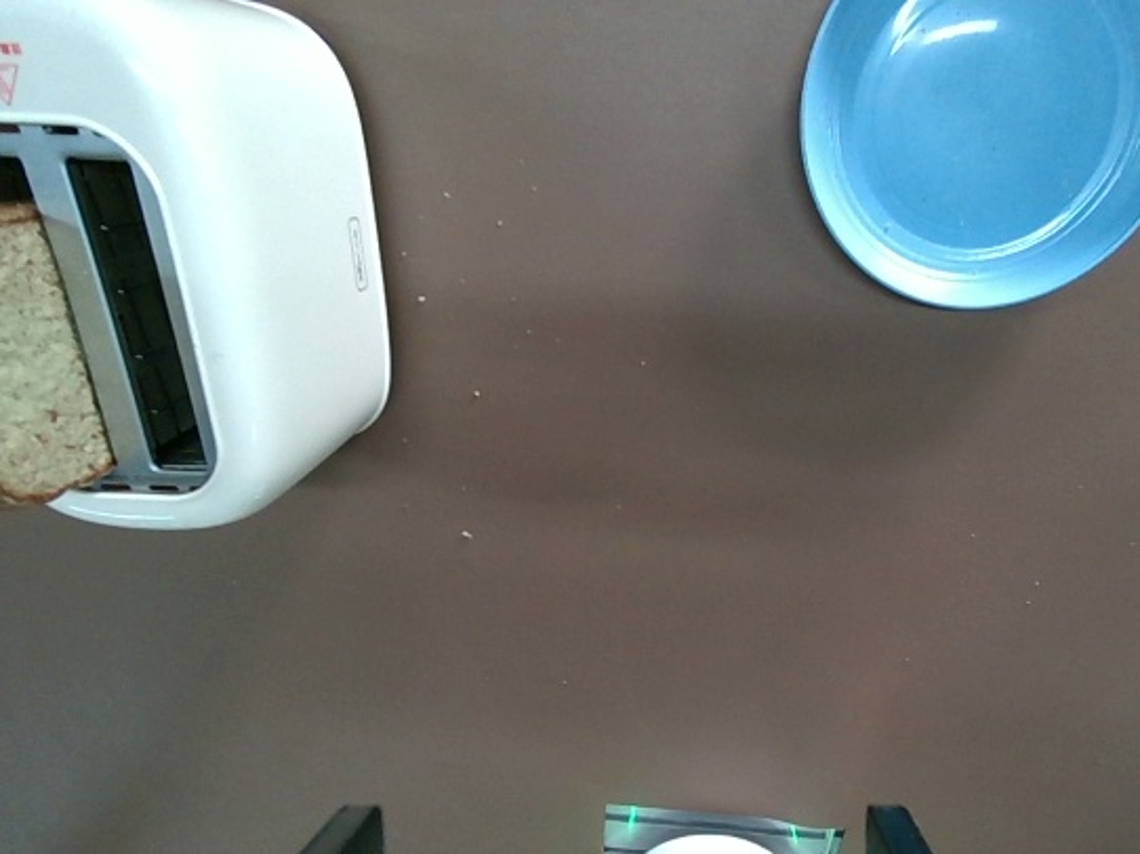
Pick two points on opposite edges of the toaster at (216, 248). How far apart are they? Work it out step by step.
Actual size: about 15.5 cm
Endpoints: (59, 269), (376, 228)
Apparent size = sqrt((376 - 59)^2 + (269 - 228)^2) = 320 px
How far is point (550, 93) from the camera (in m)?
0.436
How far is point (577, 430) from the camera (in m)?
0.520
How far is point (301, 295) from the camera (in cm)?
37.6
